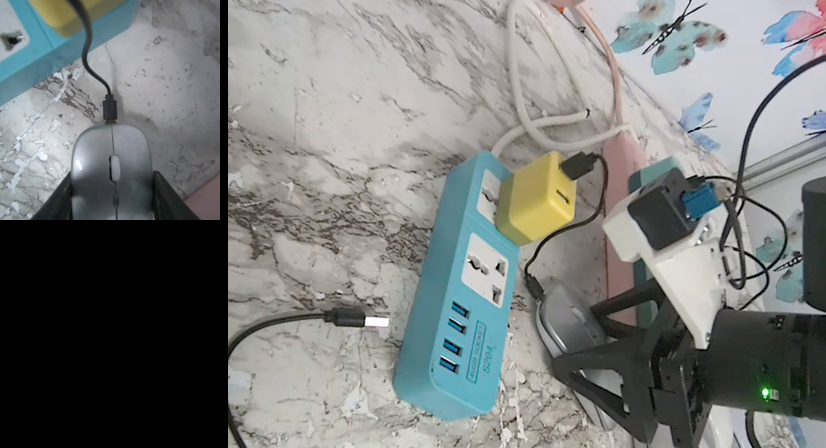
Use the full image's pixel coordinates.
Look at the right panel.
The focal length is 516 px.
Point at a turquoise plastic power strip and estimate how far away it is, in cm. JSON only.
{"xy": [458, 328], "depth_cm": 28.5}
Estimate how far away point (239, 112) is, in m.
0.255
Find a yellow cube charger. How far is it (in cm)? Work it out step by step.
Pixel: (541, 194)
Opposite edges: (495, 222), (573, 180)
Span in the image = sqrt((573 - 495)**2 + (222 - 180)**2) = 89 px
Real span ~ 5.3 cm
Distance from the camera = focal length * real span / span in the image = 516 * 5.3 / 89 = 30.7 cm
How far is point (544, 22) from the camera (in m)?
0.503
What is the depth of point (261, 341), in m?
0.234
